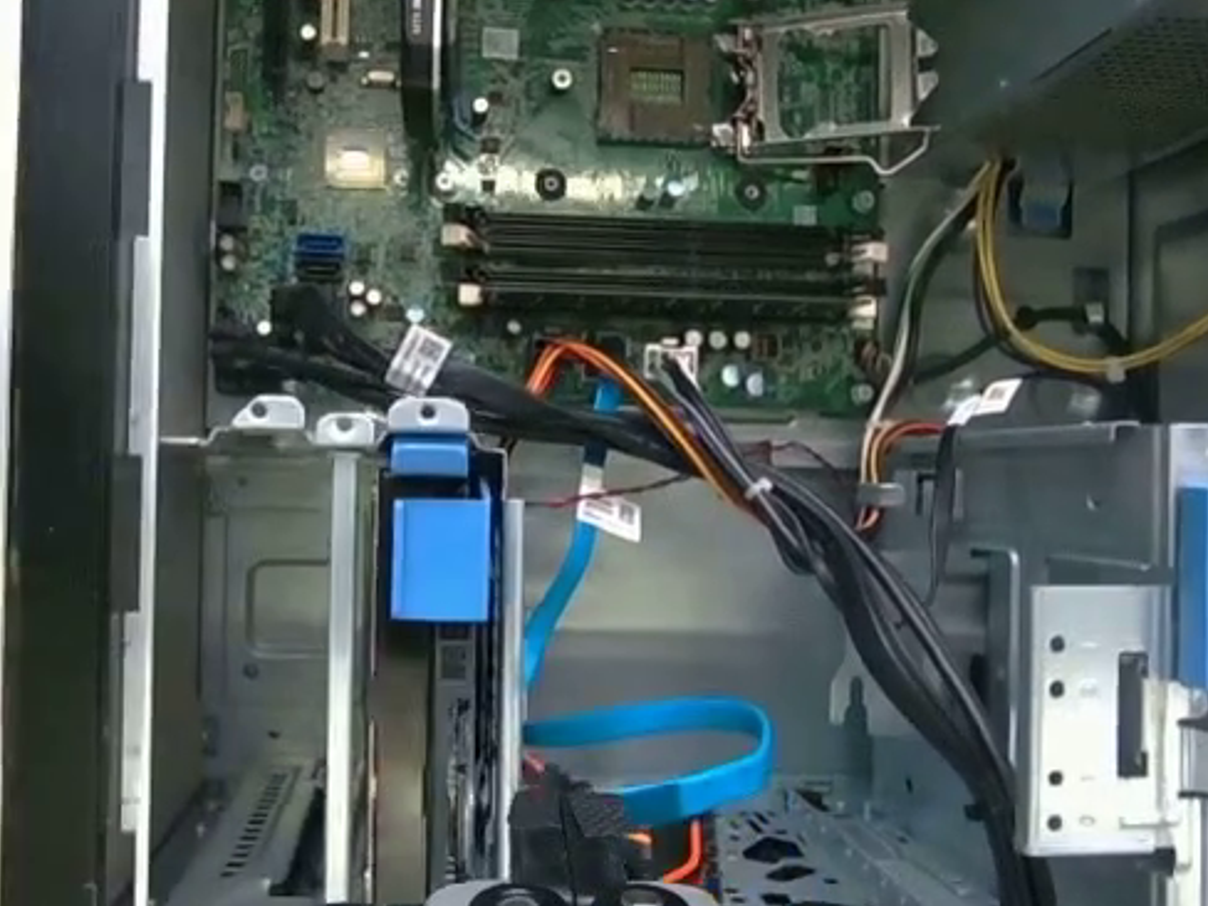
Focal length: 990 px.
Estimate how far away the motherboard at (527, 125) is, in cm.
35.0
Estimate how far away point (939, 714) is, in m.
0.26
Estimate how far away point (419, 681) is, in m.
0.22
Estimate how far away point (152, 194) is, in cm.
19.9
